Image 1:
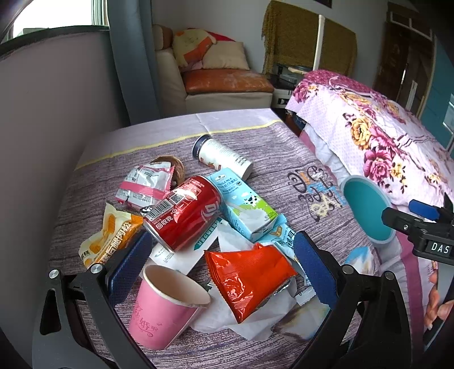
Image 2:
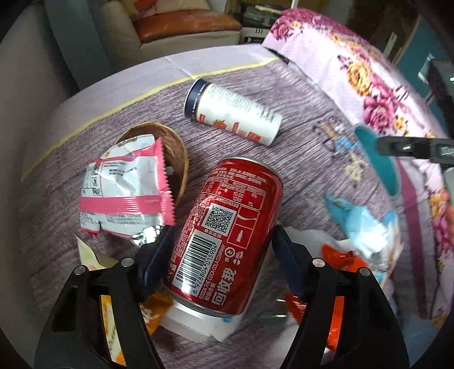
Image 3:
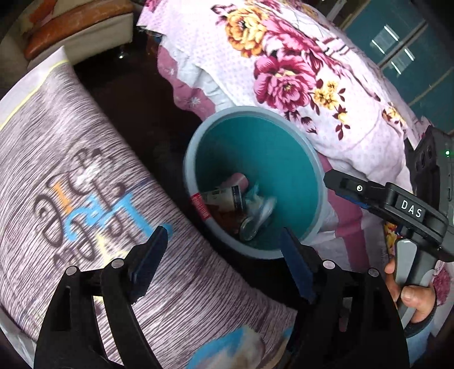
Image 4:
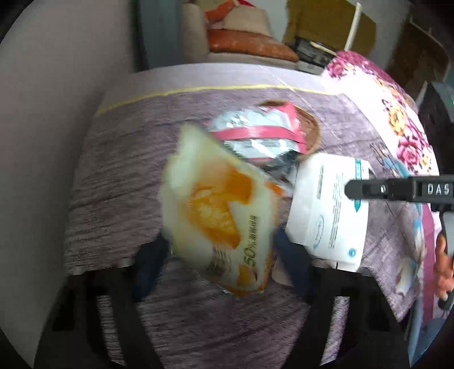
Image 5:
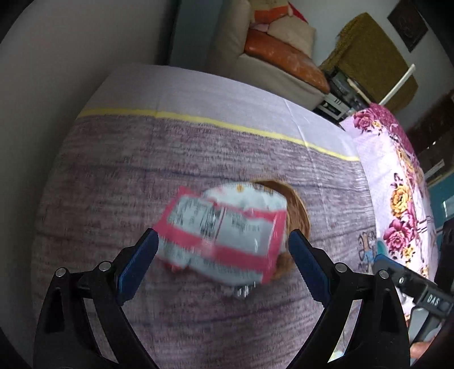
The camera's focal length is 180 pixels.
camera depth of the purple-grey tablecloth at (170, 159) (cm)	19.8
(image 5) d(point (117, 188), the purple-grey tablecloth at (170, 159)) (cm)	7.2
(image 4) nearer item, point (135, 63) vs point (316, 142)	point (316, 142)
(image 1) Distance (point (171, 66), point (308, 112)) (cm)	83.1
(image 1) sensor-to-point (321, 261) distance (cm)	7.0
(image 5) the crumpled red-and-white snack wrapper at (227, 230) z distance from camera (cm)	13.3
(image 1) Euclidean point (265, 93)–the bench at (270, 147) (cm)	94.4
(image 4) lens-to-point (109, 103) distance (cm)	24.3
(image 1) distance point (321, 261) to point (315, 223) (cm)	22.6
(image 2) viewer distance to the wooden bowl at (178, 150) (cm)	15.7
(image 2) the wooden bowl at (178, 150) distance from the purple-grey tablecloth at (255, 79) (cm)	22.9
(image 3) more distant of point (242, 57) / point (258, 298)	point (242, 57)
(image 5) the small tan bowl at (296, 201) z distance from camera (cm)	18.3
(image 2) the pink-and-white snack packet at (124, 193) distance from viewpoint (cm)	11.7
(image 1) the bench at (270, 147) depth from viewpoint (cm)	39.2
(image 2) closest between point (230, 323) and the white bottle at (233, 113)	point (230, 323)
